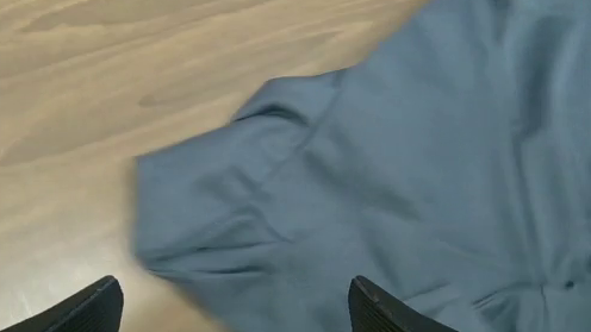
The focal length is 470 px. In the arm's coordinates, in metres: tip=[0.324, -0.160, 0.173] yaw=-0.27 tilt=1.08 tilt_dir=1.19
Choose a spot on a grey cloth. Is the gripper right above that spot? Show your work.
Grey cloth: at (452, 169)
Going straight down, the gripper lands at: (193, 303)
Gap right in the image ≈ 0.192 m
Gap up in the image ≈ 0.101 m
Image right, in the arm's axes = (cos(yaw), sin(yaw)) = (cos(-0.27), sin(-0.27)) = (0.964, -0.267)
Image up, in the arm's axes = (-sin(yaw), cos(yaw)) = (0.267, 0.964)
Move = gap right × image right + gap up × image up = 0.192 × (0.964, -0.267) + 0.101 × (0.267, 0.964) = (0.212, 0.046) m
Goal = tip + move = (0.324, -0.160) + (0.212, 0.046) = (0.536, -0.114) m
Length of the move = √(0.212² + 0.046²) = 0.217 m
Lined up (within 0.02 m)? 0.217 ≥ 0.02, so no
